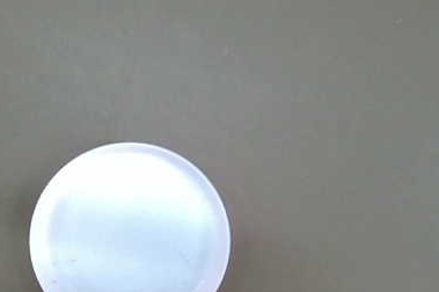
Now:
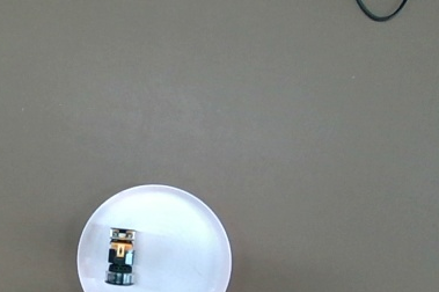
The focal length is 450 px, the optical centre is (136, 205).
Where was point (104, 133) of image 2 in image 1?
[73, 71]
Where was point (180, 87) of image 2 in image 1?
[177, 16]
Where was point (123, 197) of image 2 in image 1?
[94, 158]
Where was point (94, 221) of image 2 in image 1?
[54, 189]
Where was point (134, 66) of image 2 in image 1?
out of view
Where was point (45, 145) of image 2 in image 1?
out of view
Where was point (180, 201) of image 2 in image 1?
[168, 166]
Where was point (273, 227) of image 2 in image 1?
[284, 207]
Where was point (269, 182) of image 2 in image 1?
[283, 149]
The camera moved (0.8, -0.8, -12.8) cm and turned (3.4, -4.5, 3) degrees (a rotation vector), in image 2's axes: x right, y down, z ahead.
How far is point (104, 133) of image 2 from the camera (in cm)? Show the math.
Match in image 1: (73, 71)
Lens distortion: small
Corrected for the turn = (73, 71) rotated by (-3.4, 4.5, -3) degrees = (103, 103)
Shift in y = 103 - 133 = -30 px
Pixels from centre = 103 - 205 = -102 px
Depth = (focal length * move down - pixels from centre * move ahead) / shift = (450 * (-0.8) - (-102) * (-12.8)) / (-30) = (-360 - 1305.6) / (-30) = -1665.6 / (-30) = 55.5 cm
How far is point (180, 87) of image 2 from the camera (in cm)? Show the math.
Match in image 1: (177, 16)
Lens distortion: small
Corrected for the turn = (177, 16) rotated by (-3.4, 4.5, -3) degrees = (202, 42)
Shift in y = 42 - 87 = -45 px
Pixels from centre = 42 - 205 = -163 px
Depth = (focal length * move down - pixels from centre * move ahead) / shift = (450 * (-0.8) - (-163) * (-12.8)) / (-45) = (-360 - 2086.4) / (-45) = -2446.4 / (-45) = 54.4 cm
